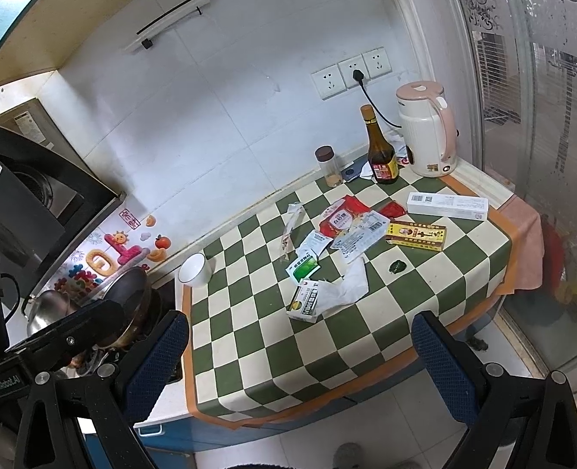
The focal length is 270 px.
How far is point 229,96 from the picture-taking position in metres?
0.647

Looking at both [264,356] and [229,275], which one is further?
[229,275]

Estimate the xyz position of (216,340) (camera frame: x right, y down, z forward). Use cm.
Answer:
(-18.7, 26.9, 62.7)

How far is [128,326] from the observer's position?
589 millimetres

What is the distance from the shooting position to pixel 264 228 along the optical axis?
828 mm

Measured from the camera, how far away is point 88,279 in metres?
0.862

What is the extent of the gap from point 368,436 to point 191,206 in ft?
3.786

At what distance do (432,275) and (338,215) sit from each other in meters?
0.317

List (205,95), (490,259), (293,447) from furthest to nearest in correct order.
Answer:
(293,447) > (205,95) > (490,259)

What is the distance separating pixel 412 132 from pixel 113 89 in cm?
81.2

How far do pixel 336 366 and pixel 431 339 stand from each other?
0.464 metres

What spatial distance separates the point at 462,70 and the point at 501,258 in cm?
58.2

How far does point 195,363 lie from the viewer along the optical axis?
60.1cm

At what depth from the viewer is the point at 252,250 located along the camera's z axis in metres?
0.790

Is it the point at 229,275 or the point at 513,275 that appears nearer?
the point at 513,275

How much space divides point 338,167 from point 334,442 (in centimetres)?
113.8

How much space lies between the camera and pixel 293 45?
1.949ft

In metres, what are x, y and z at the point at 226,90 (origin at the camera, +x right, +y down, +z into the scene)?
(-0.173, -0.388, 0.634)

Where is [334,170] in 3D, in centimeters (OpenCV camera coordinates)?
(14.0, -19.7, 79.7)

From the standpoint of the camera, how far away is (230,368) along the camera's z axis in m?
0.552

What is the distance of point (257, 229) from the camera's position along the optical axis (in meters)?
0.843

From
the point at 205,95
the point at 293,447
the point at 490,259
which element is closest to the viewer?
the point at 490,259
